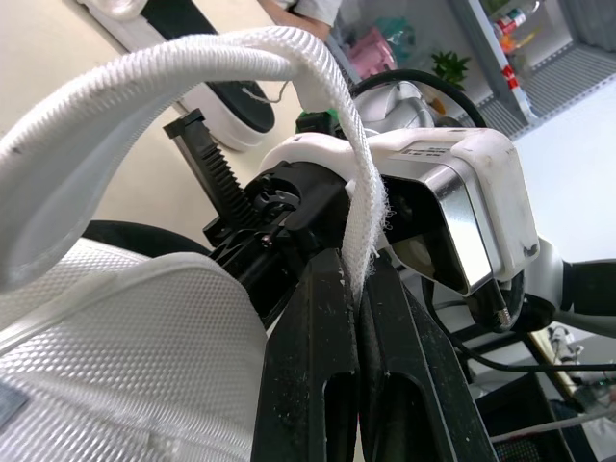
The image puts the spot at pixel (x=255, y=32) at a depth of 6.5 cm.
From the viewpoint of this photo, the spot at pixel (x=428, y=320) is 7.0 cm away.
The distance between the lens and the spot at pixel (x=82, y=61) is 21.2 cm.
Comparing how far the spot at pixel (x=271, y=119) and the spot at pixel (x=89, y=295) are from the camera, the nearer is the spot at pixel (x=89, y=295).
